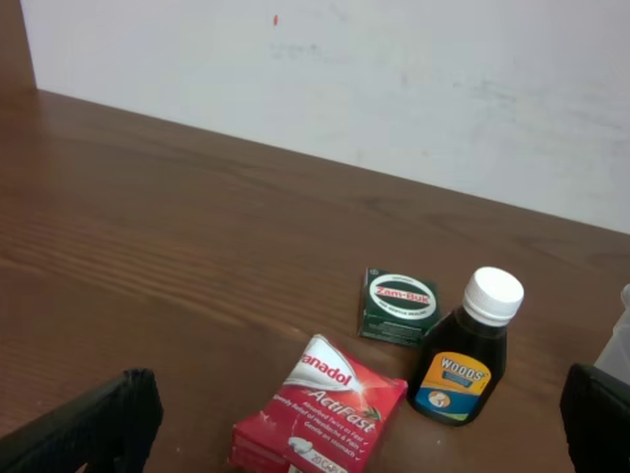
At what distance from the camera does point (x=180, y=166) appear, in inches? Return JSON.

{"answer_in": 21.2}

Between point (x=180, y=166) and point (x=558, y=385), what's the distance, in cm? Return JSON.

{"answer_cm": 46.6}

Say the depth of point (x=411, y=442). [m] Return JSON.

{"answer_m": 0.267}

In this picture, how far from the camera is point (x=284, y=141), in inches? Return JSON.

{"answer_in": 24.7}

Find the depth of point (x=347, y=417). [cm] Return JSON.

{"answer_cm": 23.2}

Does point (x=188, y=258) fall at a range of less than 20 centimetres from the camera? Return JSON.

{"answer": false}

